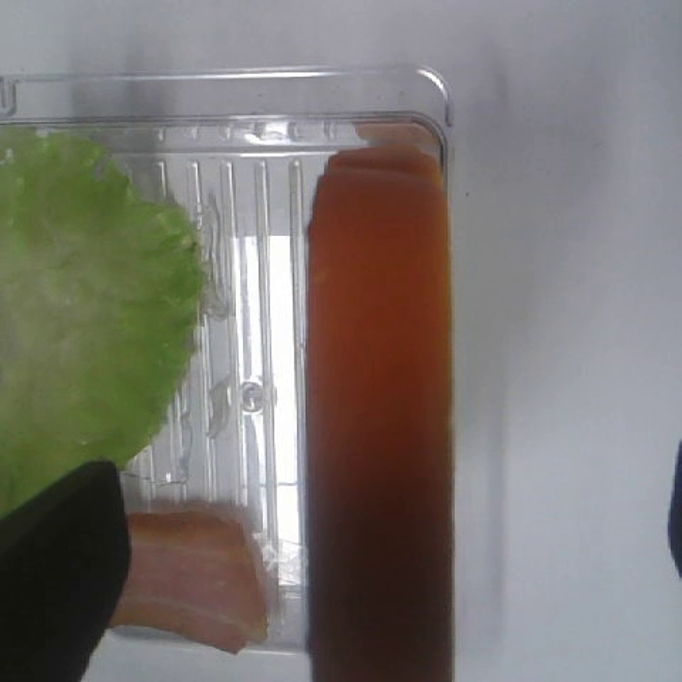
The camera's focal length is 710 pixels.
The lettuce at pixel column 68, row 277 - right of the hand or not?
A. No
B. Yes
A
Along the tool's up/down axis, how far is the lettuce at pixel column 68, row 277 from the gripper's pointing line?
up by 0.8 centimeters
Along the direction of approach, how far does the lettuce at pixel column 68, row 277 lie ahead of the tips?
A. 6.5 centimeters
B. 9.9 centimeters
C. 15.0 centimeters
B
